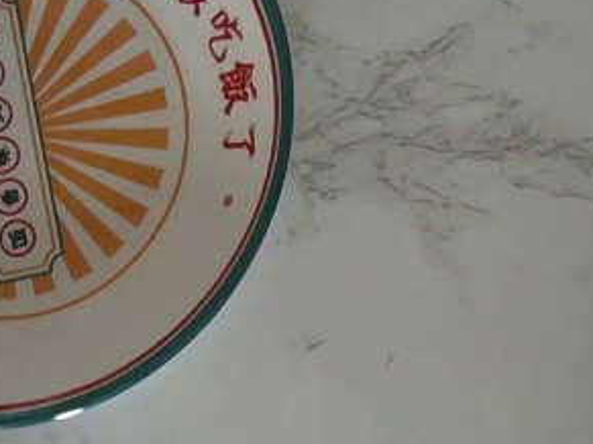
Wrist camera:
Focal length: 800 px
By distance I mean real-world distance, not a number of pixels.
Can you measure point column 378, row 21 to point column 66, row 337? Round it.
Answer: 15 cm
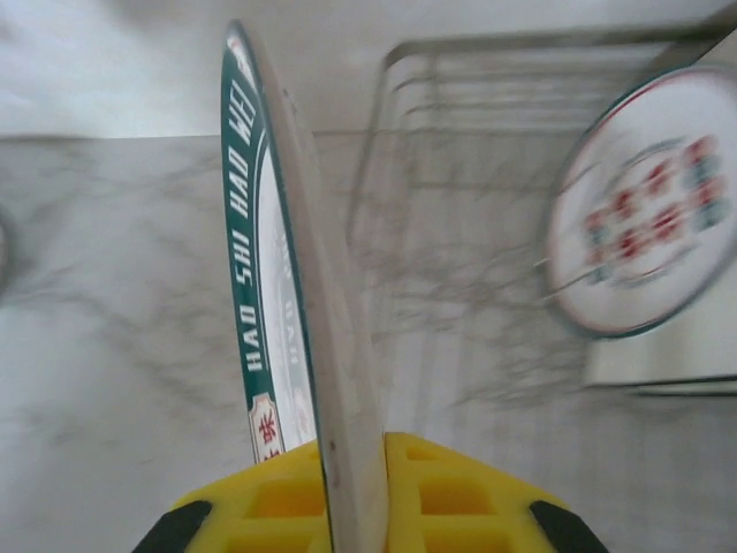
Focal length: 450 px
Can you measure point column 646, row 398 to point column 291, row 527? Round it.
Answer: 36 cm
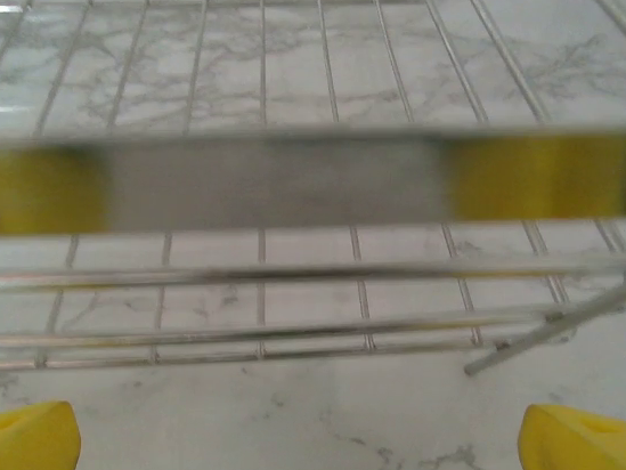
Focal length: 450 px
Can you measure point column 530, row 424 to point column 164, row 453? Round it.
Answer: 10 cm
